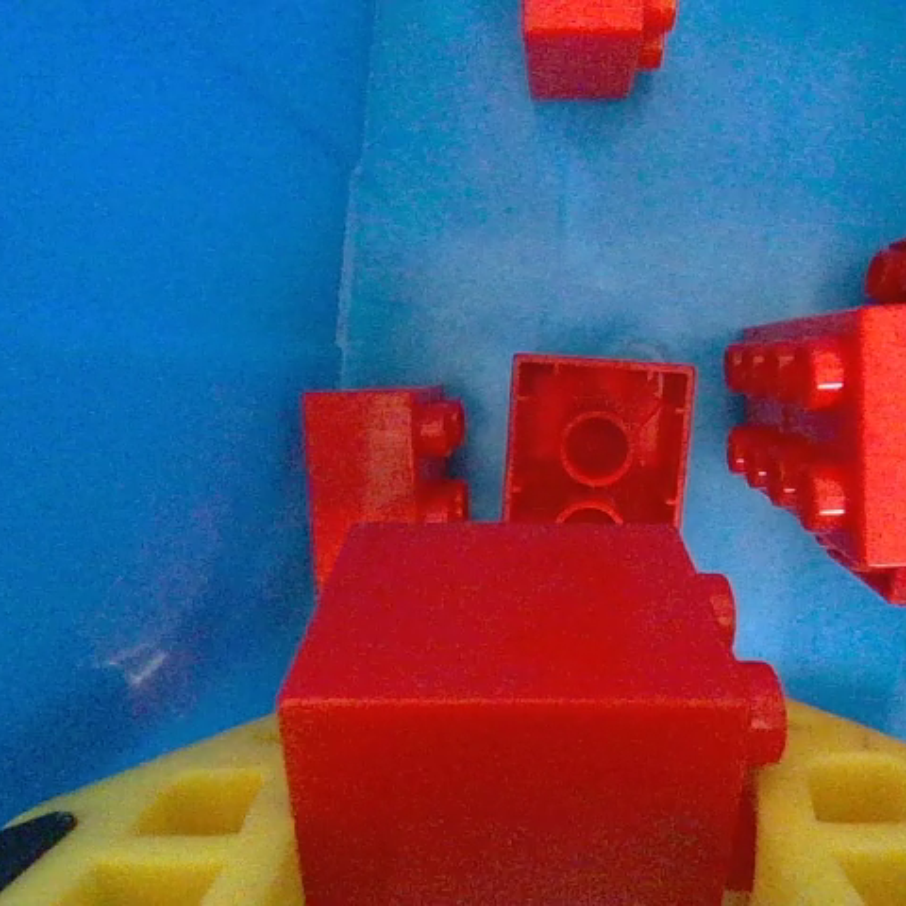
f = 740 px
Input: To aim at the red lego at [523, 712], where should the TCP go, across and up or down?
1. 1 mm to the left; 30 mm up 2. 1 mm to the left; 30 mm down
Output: 1
